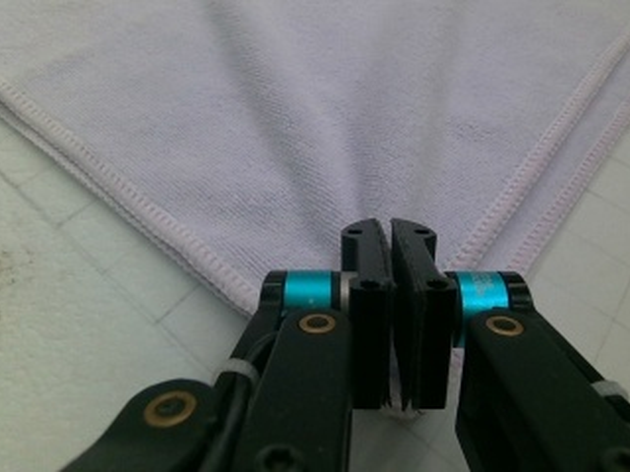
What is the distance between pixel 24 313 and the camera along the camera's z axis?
11.8cm

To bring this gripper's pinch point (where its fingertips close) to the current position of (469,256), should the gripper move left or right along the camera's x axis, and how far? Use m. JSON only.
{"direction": "right", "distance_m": 0.022}

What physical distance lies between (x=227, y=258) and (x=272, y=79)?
0.265 ft

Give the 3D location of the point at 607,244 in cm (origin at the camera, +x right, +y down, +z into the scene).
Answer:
(9.0, 0.3, 12.5)

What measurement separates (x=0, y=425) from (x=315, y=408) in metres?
0.09

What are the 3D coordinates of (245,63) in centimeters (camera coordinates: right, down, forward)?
(-2.8, -7.0, 17.5)

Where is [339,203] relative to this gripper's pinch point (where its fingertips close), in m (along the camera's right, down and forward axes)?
(-0.009, -0.018, 0.023)

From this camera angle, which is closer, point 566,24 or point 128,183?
point 128,183

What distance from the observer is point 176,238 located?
0.427ft

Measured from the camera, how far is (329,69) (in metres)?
0.17

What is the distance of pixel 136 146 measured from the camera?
15.1cm

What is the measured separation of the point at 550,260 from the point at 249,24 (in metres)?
0.16

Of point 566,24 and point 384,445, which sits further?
point 566,24

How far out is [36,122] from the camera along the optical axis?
6.23 inches

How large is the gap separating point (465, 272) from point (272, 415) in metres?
0.05

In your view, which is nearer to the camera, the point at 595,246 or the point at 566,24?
the point at 595,246

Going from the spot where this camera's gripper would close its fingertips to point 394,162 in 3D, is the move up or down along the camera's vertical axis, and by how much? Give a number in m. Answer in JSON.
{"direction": "up", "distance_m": 0.033}

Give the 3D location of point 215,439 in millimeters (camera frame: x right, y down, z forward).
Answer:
(-13, 26, 55)

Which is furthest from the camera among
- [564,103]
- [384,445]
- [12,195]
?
[564,103]

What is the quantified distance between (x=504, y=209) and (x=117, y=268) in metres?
0.12

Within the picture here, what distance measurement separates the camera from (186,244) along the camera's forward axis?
129 millimetres

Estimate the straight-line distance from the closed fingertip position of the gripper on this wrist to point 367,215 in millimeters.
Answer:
20

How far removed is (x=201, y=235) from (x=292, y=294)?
0.06m

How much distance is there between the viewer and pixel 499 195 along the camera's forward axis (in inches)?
5.37

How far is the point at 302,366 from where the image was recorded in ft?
0.20

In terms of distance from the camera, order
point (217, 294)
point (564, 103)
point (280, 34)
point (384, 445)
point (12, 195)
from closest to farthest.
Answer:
1. point (384, 445)
2. point (217, 294)
3. point (12, 195)
4. point (564, 103)
5. point (280, 34)

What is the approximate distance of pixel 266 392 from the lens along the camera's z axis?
58 millimetres
